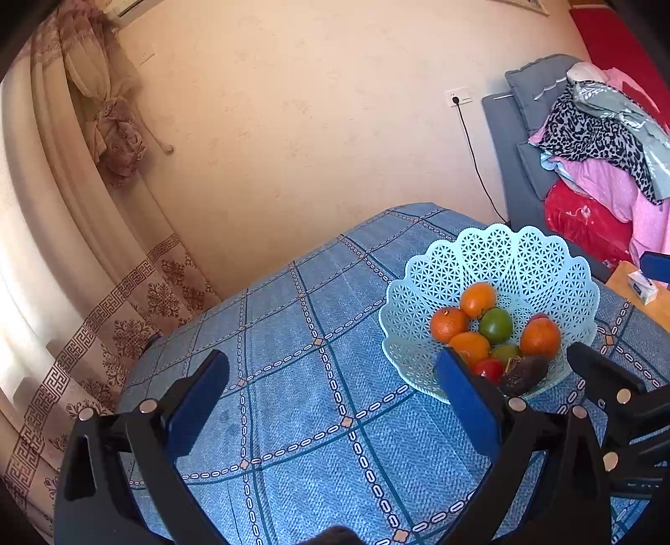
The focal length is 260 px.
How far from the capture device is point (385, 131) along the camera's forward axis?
3.378 feet

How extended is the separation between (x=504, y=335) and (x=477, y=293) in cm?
5.4

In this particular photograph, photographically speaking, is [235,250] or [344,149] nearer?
[344,149]

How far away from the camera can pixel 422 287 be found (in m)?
0.285

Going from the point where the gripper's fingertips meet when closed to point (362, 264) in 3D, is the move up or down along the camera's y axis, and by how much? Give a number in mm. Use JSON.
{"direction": "up", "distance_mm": 56}

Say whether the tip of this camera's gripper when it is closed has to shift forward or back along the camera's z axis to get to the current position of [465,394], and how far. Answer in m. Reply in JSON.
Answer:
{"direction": "back", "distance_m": 0.051}

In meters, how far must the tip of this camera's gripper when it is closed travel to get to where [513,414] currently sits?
0.093

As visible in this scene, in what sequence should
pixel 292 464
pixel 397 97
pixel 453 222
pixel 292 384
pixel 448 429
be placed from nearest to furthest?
pixel 448 429 → pixel 292 464 → pixel 292 384 → pixel 453 222 → pixel 397 97

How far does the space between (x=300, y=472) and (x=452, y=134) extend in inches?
56.65

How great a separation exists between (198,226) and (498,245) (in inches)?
44.66

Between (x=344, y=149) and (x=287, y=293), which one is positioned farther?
(x=344, y=149)

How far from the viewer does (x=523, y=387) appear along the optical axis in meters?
0.128

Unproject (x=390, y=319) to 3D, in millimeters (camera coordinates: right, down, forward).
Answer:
(58, 42, 251)

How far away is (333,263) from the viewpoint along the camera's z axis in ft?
1.615

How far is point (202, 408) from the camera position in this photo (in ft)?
0.259

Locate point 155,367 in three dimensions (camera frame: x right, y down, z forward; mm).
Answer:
(-389, 198, 443)

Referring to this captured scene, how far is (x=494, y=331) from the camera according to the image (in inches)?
7.66

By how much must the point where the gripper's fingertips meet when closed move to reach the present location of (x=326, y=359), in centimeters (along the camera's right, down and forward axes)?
(-0.7, 6.7, 17.8)

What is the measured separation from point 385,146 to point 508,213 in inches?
37.34

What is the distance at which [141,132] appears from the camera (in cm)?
77.8

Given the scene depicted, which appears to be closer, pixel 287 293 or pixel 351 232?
pixel 287 293

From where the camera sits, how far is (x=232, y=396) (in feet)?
1.020

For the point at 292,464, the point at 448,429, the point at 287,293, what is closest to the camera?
the point at 448,429

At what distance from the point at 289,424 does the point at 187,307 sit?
38.36 inches

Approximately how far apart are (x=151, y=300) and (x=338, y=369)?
73.5 cm

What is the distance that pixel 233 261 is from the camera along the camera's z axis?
1.143m

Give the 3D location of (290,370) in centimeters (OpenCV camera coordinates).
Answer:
(-5.4, 12.1, 31.5)
